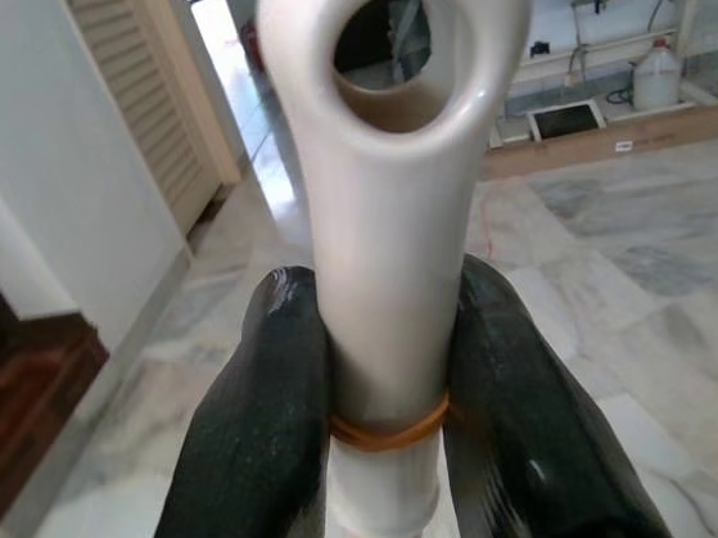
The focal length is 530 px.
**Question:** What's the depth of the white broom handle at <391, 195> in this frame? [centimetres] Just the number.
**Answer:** 6.1

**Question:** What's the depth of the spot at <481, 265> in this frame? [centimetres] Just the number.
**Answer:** 11.4

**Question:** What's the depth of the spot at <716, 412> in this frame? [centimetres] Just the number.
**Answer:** 94.5

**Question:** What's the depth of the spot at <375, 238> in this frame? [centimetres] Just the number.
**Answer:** 6.5

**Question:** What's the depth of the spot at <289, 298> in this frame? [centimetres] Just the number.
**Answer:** 8.2

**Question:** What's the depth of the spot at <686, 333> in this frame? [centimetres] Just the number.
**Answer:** 108.4

